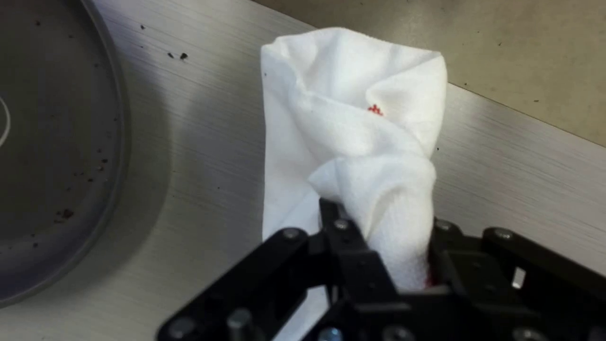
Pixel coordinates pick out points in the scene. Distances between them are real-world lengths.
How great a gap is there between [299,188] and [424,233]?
0.064 m

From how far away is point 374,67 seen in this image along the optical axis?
0.159 metres

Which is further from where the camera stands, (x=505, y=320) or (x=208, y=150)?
(x=208, y=150)

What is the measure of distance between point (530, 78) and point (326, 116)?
0.692 m

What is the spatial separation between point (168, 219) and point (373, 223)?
0.248 m

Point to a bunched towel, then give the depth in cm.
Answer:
[351, 119], 14.5 cm

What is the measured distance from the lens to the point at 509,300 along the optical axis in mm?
86

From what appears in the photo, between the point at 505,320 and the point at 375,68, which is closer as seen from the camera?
the point at 505,320

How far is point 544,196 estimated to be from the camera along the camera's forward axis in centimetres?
32.1

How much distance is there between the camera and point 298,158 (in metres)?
0.165

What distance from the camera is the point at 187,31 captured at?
0.298 m

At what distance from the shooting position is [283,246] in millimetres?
116

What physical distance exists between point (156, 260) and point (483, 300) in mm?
310

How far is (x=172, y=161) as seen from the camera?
0.316 m

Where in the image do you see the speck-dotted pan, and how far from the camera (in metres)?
(54, 146), 0.308 metres

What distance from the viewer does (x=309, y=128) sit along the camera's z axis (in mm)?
151

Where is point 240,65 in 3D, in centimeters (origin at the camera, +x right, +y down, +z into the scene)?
(-5.5, -9.3, 30.3)

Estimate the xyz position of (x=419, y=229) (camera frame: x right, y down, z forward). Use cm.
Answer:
(4.2, 2.1, 12.5)

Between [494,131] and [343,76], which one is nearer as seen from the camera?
[343,76]
